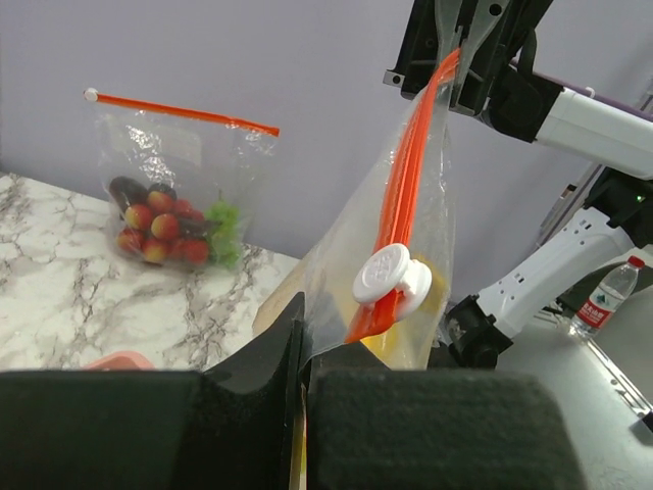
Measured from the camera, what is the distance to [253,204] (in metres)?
0.652

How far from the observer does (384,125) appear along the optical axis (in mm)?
711

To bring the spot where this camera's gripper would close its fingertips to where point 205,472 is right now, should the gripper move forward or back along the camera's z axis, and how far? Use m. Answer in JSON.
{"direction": "back", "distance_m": 0.115}

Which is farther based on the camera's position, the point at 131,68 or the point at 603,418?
the point at 603,418

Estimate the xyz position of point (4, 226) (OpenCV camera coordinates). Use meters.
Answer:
(-0.455, -0.034, 0.552)

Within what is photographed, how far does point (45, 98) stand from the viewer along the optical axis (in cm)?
65.0

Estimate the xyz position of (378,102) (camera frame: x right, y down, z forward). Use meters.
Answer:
(0.082, -0.255, 0.690)

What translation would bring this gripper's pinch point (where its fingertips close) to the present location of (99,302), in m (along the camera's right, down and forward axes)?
(-0.287, 0.048, 0.356)

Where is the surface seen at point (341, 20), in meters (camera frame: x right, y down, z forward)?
(0.017, -0.359, 0.621)

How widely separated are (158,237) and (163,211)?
0.040 meters

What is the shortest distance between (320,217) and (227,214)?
0.228 metres

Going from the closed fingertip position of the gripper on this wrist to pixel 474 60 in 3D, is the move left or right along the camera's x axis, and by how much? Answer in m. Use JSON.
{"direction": "right", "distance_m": 0.106}

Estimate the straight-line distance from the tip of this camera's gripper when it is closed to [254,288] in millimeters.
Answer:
523

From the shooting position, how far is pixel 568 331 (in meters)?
0.996

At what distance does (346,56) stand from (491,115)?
348 mm

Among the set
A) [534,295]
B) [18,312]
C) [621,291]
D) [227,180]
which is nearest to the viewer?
[18,312]

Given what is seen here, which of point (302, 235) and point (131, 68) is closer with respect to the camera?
point (131, 68)

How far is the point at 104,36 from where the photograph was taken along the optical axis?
611 millimetres

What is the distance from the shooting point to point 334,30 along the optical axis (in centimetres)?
62.7

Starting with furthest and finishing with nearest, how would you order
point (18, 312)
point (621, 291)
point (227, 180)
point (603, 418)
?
point (621, 291) → point (603, 418) → point (227, 180) → point (18, 312)

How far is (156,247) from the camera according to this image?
0.582 metres

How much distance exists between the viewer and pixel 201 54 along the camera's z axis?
0.634m

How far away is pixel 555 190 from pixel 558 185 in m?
0.012

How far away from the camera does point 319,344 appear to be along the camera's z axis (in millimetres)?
93

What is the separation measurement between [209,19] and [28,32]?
273 millimetres

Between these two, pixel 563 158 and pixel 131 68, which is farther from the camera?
pixel 563 158

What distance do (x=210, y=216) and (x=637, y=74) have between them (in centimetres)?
77.3
